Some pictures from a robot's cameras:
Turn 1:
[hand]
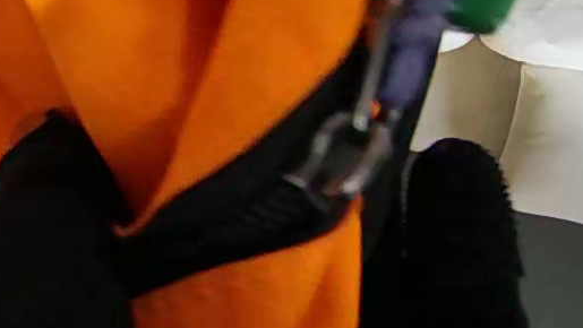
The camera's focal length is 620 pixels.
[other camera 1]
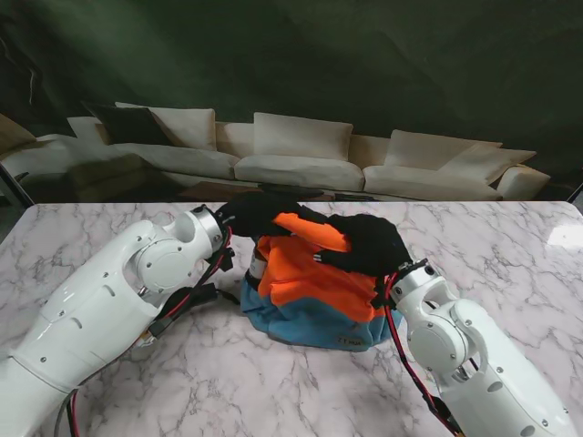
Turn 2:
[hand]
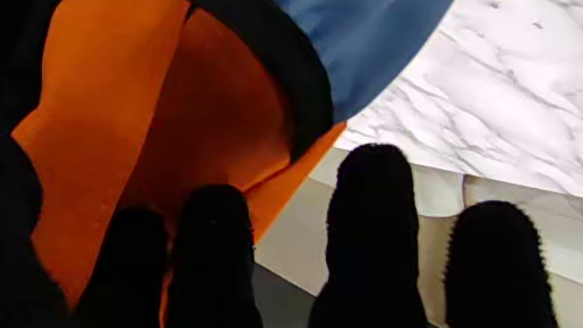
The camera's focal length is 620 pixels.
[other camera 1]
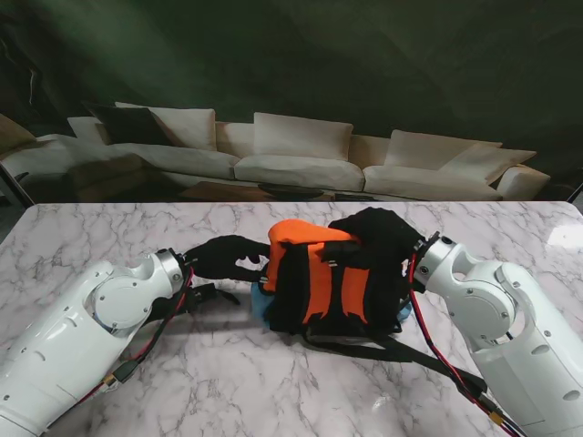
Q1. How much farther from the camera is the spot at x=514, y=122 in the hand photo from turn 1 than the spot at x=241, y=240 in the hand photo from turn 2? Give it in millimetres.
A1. 508

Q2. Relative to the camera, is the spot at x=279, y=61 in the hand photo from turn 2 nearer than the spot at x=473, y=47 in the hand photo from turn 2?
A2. Yep

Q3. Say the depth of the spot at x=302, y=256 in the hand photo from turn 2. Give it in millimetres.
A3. 810

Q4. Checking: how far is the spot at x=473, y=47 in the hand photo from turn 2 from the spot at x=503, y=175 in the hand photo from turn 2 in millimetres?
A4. 174

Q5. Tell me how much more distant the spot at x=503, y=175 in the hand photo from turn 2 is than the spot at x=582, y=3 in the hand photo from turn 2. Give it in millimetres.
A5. 216

